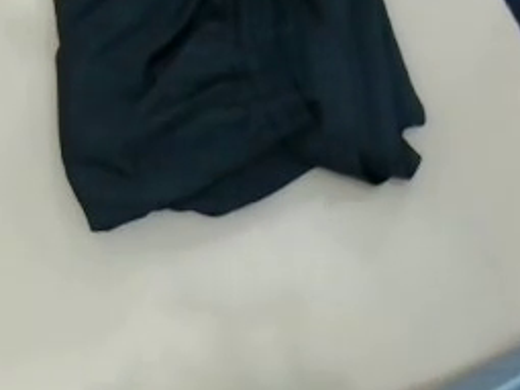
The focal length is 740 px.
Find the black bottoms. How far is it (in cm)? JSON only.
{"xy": [223, 64], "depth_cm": 48.2}
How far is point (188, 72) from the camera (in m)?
0.479
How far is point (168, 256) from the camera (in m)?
0.505
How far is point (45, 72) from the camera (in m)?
0.518
